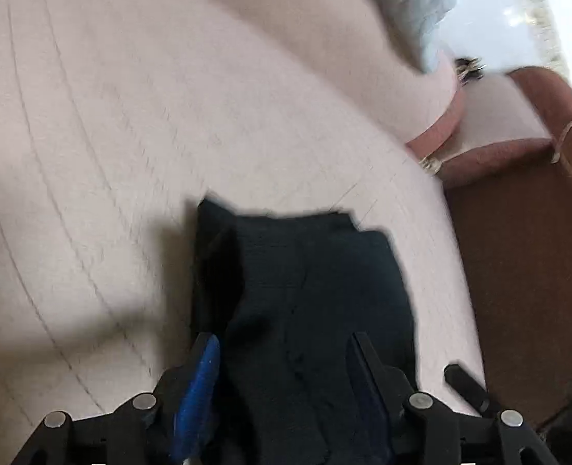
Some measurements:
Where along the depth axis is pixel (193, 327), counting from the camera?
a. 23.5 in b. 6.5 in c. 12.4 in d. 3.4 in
b
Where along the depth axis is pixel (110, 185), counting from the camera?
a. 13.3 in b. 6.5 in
b
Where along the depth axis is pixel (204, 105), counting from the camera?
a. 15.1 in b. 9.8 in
b
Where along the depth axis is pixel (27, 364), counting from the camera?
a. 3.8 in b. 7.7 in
a
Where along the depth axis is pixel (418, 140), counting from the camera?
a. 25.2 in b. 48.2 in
a
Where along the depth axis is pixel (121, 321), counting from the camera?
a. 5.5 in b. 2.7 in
a
